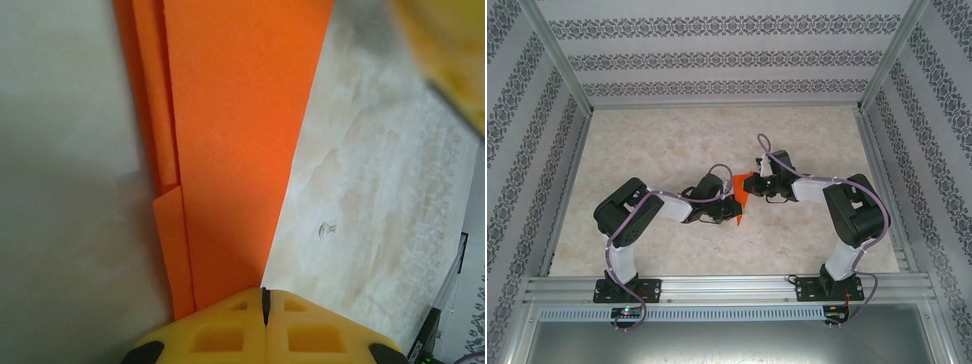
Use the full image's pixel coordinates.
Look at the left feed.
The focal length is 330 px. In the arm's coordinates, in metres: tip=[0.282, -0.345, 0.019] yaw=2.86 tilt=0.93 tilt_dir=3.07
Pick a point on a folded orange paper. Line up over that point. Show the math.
Folded orange paper: pixel (235, 134)
Where the gripper would land: (251, 300)
Error right in the picture ≈ -0.009 m
Error up in the picture ≈ 0.049 m
Picture right, in the arm's axes = (cos(yaw), sin(yaw)) = (cos(2.86), sin(2.86)) = (-0.961, 0.278)
Picture up, in the arm's axes = (-sin(yaw), cos(yaw)) = (-0.278, -0.961)
Move = error right × picture right + error up × picture up = -0.009 × (-0.961, 0.278) + 0.049 × (-0.278, -0.961) = (-0.005, -0.050) m
Goal = tip + move = (0.282, -0.345) + (-0.005, -0.050) = (0.277, -0.395) m
Distance to move = √((-0.005)² + (-0.050)²) = 0.050 m
Lined up before moving (within 0.02 m)? 0.050 ≥ 0.02, so no
